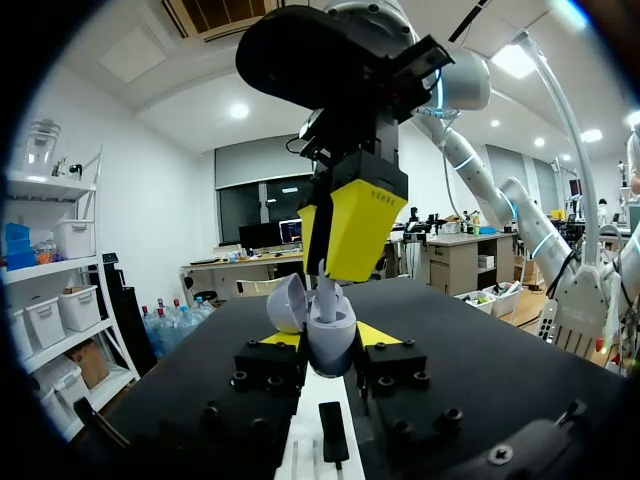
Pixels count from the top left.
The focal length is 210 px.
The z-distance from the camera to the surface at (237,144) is 281 centimeters.
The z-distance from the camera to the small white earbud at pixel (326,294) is 9 centimeters.
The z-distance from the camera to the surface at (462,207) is 283 centimeters.
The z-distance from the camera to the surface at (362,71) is 8 centimeters.
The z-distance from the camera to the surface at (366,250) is 8 centimeters.
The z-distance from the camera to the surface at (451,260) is 161 centimeters.
